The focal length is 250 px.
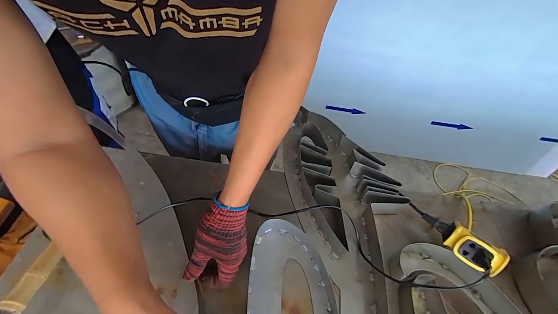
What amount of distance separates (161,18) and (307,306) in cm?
45.3

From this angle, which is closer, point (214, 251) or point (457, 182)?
point (214, 251)

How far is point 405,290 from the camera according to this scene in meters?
0.404

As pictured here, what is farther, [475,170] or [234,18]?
[475,170]

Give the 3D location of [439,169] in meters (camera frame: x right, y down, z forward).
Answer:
(0.974, 0.077, 1.511)

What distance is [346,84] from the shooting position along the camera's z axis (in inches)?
100.00

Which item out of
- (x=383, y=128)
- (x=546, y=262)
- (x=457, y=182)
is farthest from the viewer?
(x=383, y=128)

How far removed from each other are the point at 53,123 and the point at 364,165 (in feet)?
1.699

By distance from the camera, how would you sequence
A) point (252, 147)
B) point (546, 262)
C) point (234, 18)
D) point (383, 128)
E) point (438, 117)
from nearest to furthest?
point (234, 18) → point (252, 147) → point (546, 262) → point (438, 117) → point (383, 128)

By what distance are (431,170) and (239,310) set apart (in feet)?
4.930

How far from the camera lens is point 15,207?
0.632m

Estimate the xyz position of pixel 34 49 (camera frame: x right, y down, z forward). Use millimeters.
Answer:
(-233, -102, 237)

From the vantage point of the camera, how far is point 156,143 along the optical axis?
160.8cm

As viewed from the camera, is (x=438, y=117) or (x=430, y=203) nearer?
(x=430, y=203)

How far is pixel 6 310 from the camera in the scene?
34.3 centimetres

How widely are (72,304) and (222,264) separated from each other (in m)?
0.262

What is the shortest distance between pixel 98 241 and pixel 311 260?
33.1cm

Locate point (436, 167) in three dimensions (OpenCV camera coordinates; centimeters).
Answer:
(95.7, 6.6, 151.9)

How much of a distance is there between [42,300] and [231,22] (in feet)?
1.705

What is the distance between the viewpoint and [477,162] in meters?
1.640

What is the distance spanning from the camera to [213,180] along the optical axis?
0.552 meters

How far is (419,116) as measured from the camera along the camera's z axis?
1.959 meters

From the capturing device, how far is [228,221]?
372 mm
